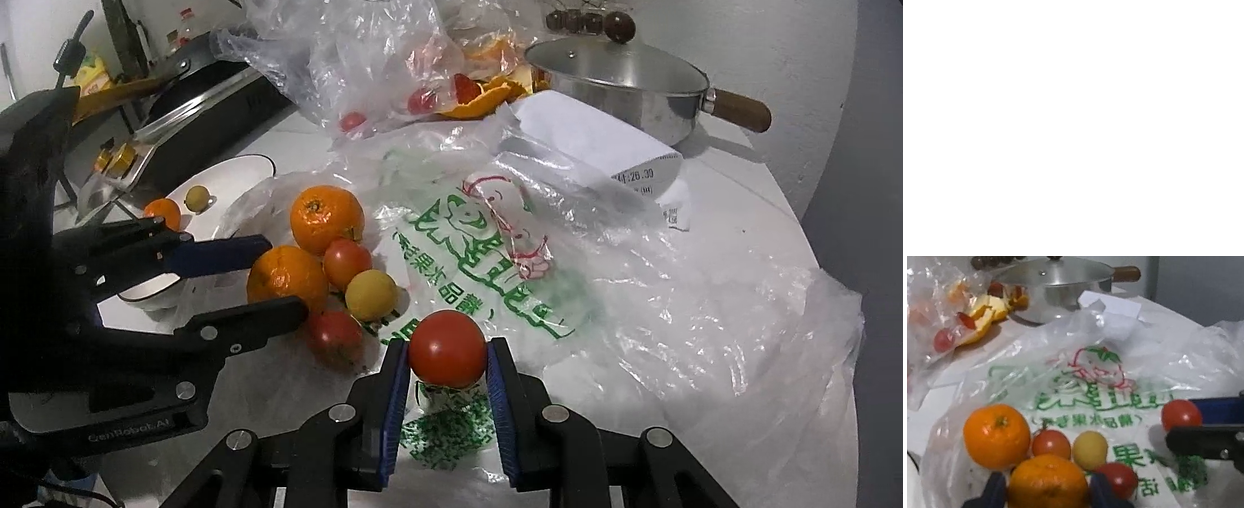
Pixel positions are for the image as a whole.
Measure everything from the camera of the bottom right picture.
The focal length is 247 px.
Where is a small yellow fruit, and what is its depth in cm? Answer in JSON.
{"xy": [1090, 449], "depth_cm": 15.1}
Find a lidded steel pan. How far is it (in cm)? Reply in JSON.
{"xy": [1060, 280], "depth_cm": 27.2}
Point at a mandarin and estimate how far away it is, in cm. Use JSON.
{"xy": [1048, 496], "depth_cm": 11.0}
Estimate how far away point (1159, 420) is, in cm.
18.6
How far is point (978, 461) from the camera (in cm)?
14.7
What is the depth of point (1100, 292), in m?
0.283
